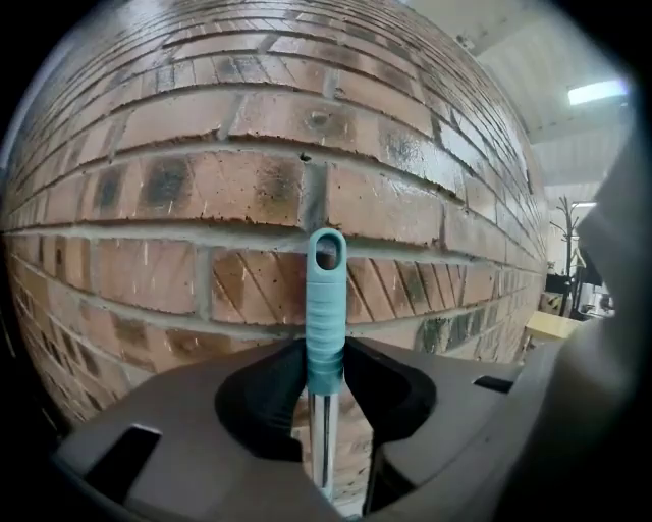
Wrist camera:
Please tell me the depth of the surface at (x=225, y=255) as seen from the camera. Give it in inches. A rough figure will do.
Estimated at 3 inches.
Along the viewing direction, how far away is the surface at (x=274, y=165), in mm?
I'd estimate 88 millimetres.
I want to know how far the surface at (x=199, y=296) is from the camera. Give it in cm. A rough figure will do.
Roughly 8 centimetres from the viewpoint.
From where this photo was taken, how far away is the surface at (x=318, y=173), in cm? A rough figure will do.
About 10 centimetres.
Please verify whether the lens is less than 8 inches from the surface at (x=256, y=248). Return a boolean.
True
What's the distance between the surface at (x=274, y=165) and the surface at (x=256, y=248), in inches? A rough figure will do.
Best guess: 2 inches.
